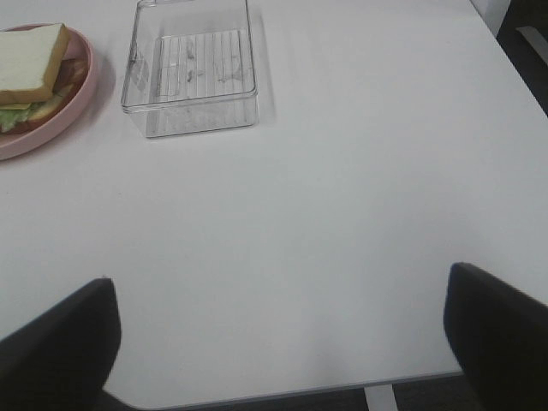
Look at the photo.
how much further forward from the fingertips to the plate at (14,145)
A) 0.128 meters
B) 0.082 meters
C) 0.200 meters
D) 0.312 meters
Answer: D
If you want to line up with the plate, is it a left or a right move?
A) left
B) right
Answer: A
